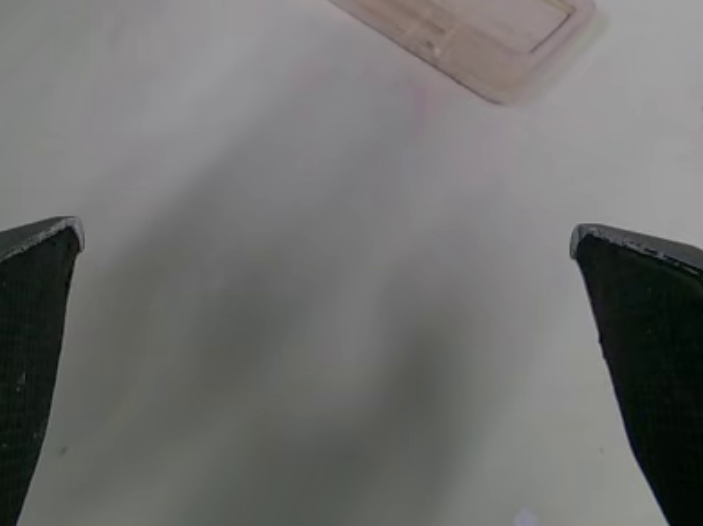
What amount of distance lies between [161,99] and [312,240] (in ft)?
0.241

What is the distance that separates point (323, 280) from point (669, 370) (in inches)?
4.56

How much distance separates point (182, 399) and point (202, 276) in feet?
0.109

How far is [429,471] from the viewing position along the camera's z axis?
0.562ft

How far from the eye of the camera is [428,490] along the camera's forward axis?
169 millimetres

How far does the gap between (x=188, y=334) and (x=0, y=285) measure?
0.368ft

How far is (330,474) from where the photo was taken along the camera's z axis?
171 millimetres

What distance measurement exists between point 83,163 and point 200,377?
0.260 feet

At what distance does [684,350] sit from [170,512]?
0.121 metres

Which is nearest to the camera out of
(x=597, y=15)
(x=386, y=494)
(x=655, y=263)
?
(x=655, y=263)

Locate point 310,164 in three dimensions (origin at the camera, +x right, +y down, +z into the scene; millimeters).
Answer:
(-12, -30, 213)

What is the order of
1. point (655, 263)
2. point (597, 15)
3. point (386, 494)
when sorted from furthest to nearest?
1. point (597, 15)
2. point (386, 494)
3. point (655, 263)

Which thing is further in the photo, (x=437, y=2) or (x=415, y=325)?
(x=437, y=2)

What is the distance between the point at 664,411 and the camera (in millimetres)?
86

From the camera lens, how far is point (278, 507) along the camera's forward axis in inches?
6.58

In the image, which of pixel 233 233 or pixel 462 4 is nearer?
pixel 233 233

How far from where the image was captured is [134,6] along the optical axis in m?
0.246

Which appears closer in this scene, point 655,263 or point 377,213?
point 655,263

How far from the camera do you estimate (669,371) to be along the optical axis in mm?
84

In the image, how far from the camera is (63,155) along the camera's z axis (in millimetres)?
210

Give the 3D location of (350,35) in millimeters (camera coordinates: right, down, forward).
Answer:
(0, -79, 243)

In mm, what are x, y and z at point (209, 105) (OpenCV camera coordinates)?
(-46, -51, 224)

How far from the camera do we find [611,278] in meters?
0.098
